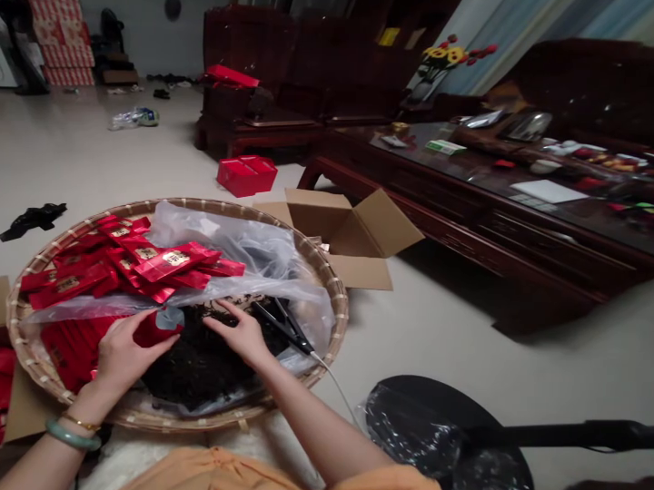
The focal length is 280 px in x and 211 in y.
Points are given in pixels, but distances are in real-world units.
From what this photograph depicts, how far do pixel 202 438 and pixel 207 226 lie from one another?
1.659 feet

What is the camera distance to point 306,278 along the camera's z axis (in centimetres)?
69.1

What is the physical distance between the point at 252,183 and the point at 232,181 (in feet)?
0.374

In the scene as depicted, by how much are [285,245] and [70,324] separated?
1.602 feet

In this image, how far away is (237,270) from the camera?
0.544m

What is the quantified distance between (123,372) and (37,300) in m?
0.274

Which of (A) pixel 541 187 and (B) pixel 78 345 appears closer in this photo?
(B) pixel 78 345

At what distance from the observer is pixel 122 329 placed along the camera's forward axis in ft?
1.004

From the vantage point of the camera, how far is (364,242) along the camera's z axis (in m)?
1.236

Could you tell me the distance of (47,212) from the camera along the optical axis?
3.255 feet

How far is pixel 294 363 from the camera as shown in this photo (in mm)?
512

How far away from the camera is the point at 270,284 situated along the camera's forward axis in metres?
0.526

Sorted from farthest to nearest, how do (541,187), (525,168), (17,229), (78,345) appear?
(525,168), (541,187), (17,229), (78,345)

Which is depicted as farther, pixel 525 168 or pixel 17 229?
pixel 525 168

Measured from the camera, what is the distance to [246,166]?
5.493 feet

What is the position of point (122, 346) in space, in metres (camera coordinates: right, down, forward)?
(-0.248, 0.176, 0.299)

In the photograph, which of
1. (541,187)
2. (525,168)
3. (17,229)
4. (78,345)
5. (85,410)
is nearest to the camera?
(85,410)

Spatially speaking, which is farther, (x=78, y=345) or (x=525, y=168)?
(x=525, y=168)

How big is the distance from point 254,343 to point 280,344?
141 millimetres

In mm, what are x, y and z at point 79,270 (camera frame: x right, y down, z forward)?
(-465, 68, 428)

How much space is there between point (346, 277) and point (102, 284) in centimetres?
72.0

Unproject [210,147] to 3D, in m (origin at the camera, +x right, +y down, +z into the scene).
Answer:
(-0.833, -0.993, 2.001)

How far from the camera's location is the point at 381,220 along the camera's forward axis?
117.9 centimetres
